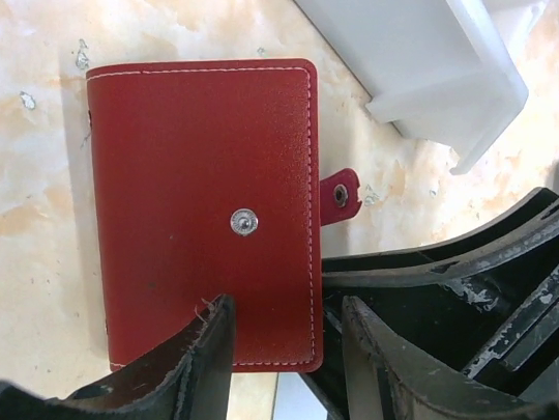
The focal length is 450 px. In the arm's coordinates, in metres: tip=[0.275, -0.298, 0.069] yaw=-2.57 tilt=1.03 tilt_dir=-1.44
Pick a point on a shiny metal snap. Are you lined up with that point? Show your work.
Shiny metal snap: at (245, 222)
Spot straight below the gripper: (281, 306)
Offset right in the picture ≈ -0.011 m
Offset up in the picture ≈ 0.029 m
Picture right, in the arm's axes = (cos(yaw), sin(yaw)) = (cos(-2.57), sin(-2.57)) = (-0.841, -0.541)
Picture up, in the arm's axes = (-sin(yaw), cos(yaw)) = (0.541, -0.841)
Move = offset right × picture right + offset up × picture up = -0.011 × (-0.841, -0.541) + 0.029 × (0.541, -0.841) = (0.025, -0.018) m
Target = tip + move = (0.275, -0.298) + (0.025, -0.018) = (0.300, -0.316) m
Length of the move = √(0.025² + (-0.018)²) = 0.031 m
Lined up (within 0.02 m)? 0.031 ≥ 0.02, so no
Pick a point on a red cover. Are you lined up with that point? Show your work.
Red cover: at (205, 124)
Spot straight below the gripper: (281, 306)
Offset right in the picture ≈ -0.025 m
Offset up in the picture ≈ 0.060 m
Picture right, in the arm's axes = (cos(yaw), sin(yaw)) = (cos(-2.57), sin(-2.57)) = (-0.841, -0.541)
Picture up, in the arm's axes = (-sin(yaw), cos(yaw)) = (0.541, -0.841)
Move = offset right × picture right + offset up × picture up = -0.025 × (-0.841, -0.541) + 0.060 × (0.541, -0.841) = (0.053, -0.037) m
Target = tip + move = (0.275, -0.298) + (0.053, -0.037) = (0.328, -0.335) m
Length of the move = √(0.053² + (-0.037)²) = 0.065 m
Lined up (within 0.02 m)? 0.065 ≥ 0.02, so no
